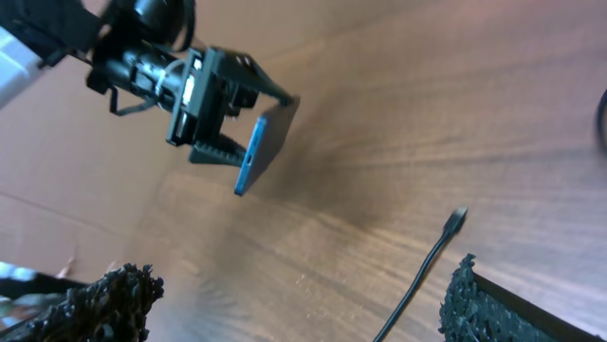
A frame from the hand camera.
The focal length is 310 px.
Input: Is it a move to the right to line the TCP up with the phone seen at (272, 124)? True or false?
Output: False
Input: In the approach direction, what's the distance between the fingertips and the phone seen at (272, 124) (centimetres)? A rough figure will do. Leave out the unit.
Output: 18
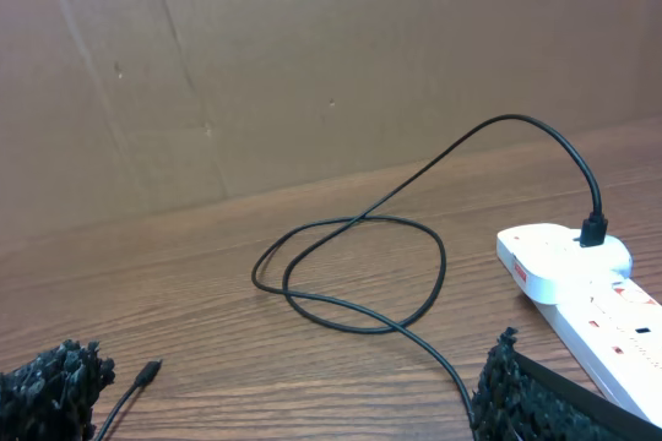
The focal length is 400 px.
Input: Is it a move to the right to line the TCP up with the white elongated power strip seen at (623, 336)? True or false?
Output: True
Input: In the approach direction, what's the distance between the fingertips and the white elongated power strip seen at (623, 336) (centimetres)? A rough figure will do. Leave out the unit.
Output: 13
